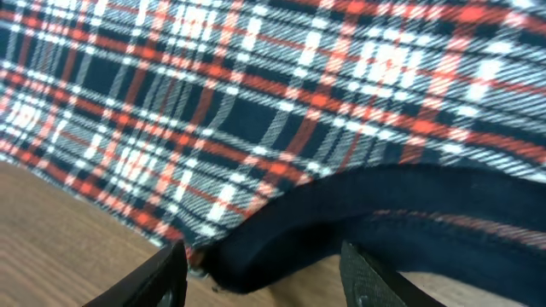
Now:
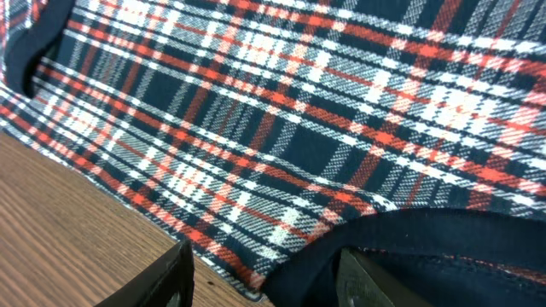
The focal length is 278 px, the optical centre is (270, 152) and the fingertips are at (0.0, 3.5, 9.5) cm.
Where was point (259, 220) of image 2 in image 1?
[199, 198]
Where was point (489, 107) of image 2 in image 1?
[416, 58]
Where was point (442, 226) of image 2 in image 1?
[376, 184]
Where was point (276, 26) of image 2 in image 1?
out of view
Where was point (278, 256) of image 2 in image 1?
[216, 233]
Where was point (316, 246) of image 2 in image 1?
[254, 221]
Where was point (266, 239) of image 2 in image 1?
[204, 217]
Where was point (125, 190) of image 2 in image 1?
[72, 181]
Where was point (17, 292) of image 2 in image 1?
out of view
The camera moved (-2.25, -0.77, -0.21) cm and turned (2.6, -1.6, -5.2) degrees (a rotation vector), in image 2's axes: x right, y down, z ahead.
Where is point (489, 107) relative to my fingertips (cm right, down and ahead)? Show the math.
In image 1: (416, 58)
Lens distortion: small
Corrected for the turn = (416, 58) rotated by (-2.6, 1.6, 5.2) degrees = (431, 84)
Shift in x = 431 - 489 = -58 px
Pixels from centre = 431 - 270 = 161 px
Depth = (focal length × move right - pixels from centre × move ahead) / shift = (278 × (-2.25) - 161 × (-0.21)) / (-58) = (-625.5 - (-33.81)) / (-58) = -591.69 / (-58) = 10.2 cm
Right of the camera ≈ 8.2 cm
Down from the camera ≈ -1.7 cm
Offset = (right, down, depth) - fingertips = (8.2, -1.7, 10.2) - (0.0, 3.5, 9.5) = (8.2, -5.2, 0.7) cm
Would the fingertips close on that exact spot? no
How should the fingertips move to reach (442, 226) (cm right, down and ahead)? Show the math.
In image 1: (376, 184)
Lens distortion: small
Corrected for the turn = (376, 184) rotated by (-2.6, 1.6, 5.2) degrees = (382, 207)
Shift in x = 382 - 442 = -60 px
Pixels from centre = 382 - 270 = 112 px
Depth = (focal length × move right - pixels from centre × move ahead) / shift = (278 × (-2.25) - 112 × (-0.21)) / (-60) = (-625.5 - (-23.52)) / (-60) = -601.98 / (-60) = 10.0 cm
Right of the camera = (x - centre x) × depth / focal length = (442 - 270) × 10.0 / 278 = 6.2 cm
Down from the camera = (y - centre y) × depth / focal length = (226 - 152) × 10.0 / 278 = 2.7 cm
Offset = (right, down, depth) - fingertips = (6.2, 2.7, 10.0) - (0.0, 3.5, 9.5) = (6.2, -0.8, 0.5) cm
Would the fingertips close on that exact spot? no
